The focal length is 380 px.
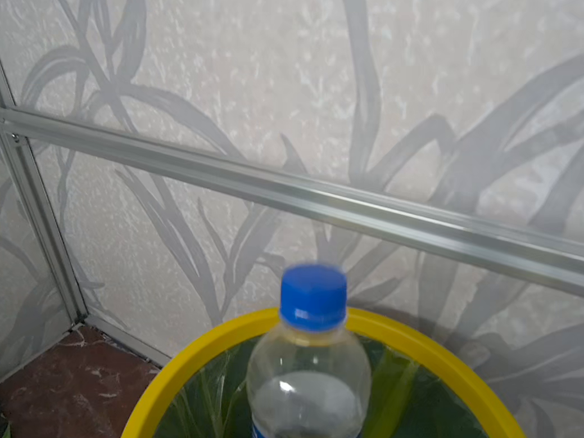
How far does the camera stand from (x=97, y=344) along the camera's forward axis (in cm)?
70.9

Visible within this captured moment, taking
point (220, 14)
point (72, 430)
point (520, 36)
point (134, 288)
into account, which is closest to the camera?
point (520, 36)

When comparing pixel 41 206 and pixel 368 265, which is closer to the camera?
pixel 368 265

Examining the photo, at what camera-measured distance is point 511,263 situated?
301mm

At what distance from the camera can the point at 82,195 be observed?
2.086 feet

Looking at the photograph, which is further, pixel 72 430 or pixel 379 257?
pixel 72 430

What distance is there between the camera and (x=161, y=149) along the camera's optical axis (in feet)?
1.474

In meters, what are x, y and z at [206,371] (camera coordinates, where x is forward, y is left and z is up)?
(0.314, 0.075, -0.125)

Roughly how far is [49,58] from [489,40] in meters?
0.547

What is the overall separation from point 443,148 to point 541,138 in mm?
68

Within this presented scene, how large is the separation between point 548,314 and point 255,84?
1.124ft

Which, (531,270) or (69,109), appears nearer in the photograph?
(531,270)

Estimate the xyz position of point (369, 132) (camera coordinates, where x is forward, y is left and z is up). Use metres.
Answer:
(0.360, -0.069, 0.071)

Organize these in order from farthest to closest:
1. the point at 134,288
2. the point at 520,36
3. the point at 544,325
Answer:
the point at 134,288 → the point at 544,325 → the point at 520,36

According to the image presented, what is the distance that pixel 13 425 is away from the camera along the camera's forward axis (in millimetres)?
560

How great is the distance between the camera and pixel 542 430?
1.259ft

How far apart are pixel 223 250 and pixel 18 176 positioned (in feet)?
1.376

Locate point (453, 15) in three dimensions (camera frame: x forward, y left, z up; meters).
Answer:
(0.297, -0.116, 0.136)

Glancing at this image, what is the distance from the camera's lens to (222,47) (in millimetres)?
401

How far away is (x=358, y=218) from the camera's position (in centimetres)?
35.8

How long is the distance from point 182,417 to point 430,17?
0.347 m

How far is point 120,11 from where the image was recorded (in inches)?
17.57

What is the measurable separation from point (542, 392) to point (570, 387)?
0.083 ft
